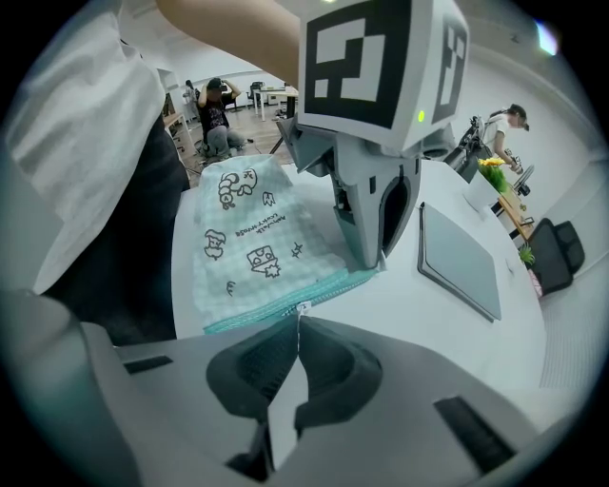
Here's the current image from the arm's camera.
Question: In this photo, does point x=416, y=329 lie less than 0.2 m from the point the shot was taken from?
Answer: Yep

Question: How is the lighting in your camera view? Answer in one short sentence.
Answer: The room is brightly lit, with dark corners around the fisheye view.

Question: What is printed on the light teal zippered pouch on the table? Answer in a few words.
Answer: Dark cartoon drawings and lettering

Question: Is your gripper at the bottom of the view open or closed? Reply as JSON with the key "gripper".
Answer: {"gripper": "closed"}

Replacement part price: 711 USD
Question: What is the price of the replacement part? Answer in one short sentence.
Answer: The replacement part costs 711 USD.

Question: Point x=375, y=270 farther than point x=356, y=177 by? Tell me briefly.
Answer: By about 0.062 m.

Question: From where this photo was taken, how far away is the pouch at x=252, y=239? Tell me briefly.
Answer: 0.122 m or so.

